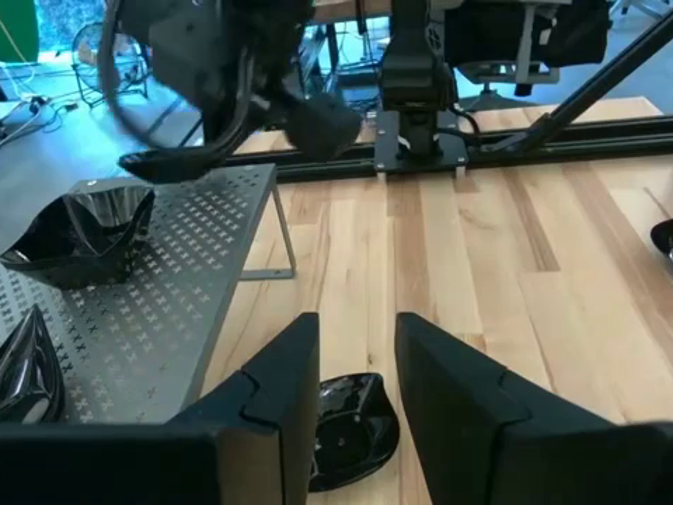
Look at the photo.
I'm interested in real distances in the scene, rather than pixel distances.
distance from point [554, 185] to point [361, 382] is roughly 15.2 inches
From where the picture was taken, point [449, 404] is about 2.9 inches away.
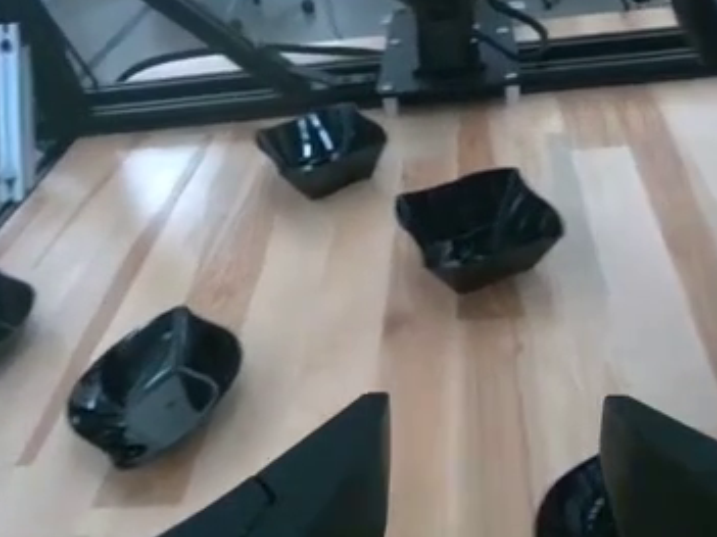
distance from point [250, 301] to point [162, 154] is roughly 9.7 inches
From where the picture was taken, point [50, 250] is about 20.4 inches away.
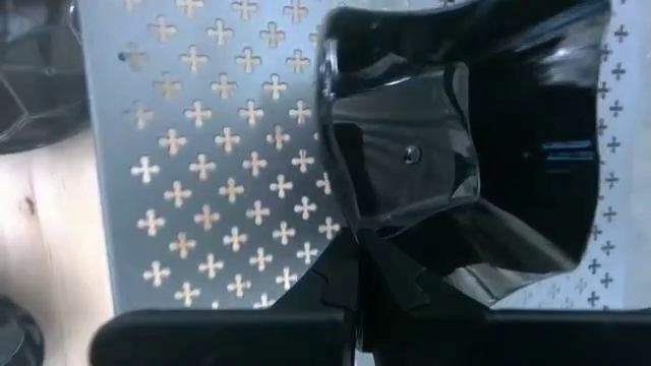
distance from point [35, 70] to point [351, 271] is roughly 8.6 inches
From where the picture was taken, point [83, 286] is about 8.2 inches away.
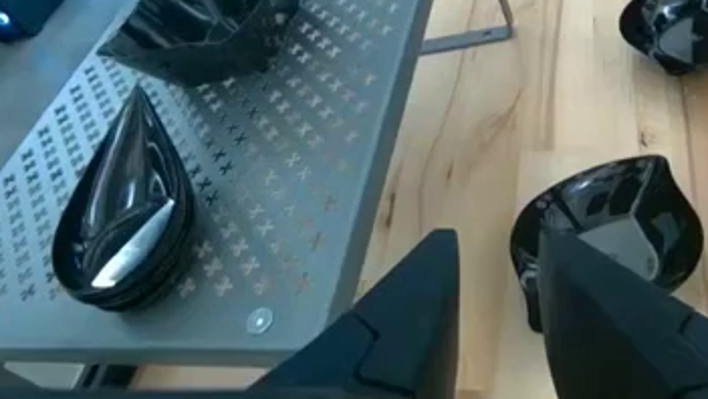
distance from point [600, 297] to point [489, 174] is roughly 12.7 inches
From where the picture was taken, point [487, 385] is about 12.4 inches away.
